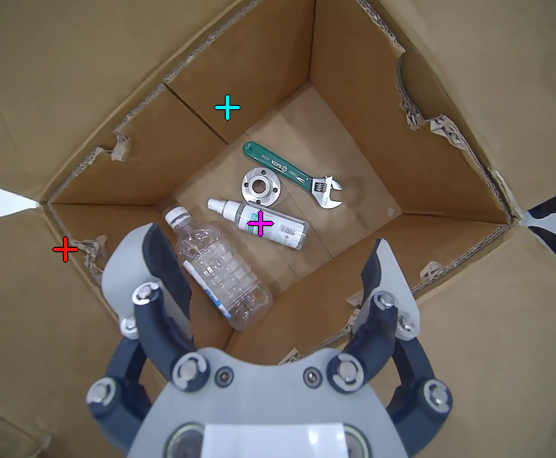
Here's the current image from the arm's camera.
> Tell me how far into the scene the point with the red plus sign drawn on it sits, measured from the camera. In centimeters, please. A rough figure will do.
17cm
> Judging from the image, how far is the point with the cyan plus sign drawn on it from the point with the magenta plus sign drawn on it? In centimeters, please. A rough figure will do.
14cm
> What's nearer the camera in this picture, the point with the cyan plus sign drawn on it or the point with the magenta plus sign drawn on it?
The point with the cyan plus sign drawn on it
